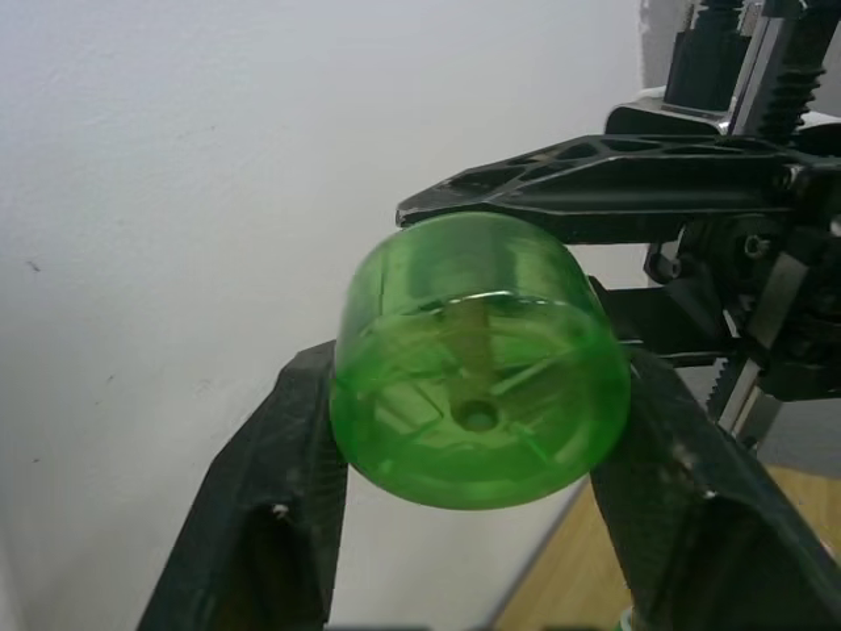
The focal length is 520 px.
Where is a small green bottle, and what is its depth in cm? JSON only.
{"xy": [482, 384], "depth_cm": 6.6}
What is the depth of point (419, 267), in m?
0.070
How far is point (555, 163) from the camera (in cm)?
9.2
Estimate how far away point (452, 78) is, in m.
0.286
